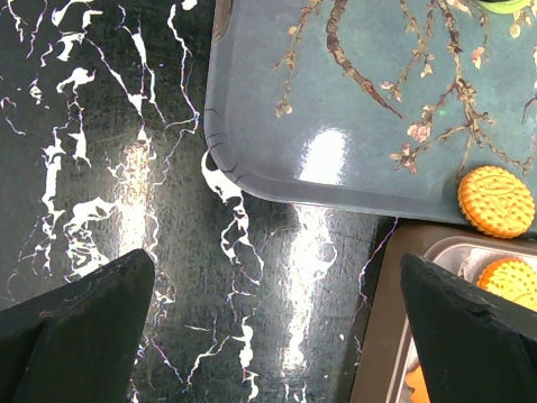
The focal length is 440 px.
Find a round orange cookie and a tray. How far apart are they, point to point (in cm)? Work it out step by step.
Round orange cookie: at (497, 201), depth ≈ 26.1 cm
Tray: at (366, 85), depth ≈ 26.5 cm
Gap across the image ≈ 10.5 cm
Depth gap = 26.5 - 26.1 = 0.4 cm
Straight-line distance = √(gap across the image² + depth gap²) = √(10.5² + 0.4²) = 10.5 cm
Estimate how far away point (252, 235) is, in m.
0.276
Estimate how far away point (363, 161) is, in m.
0.272
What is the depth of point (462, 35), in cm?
26.7
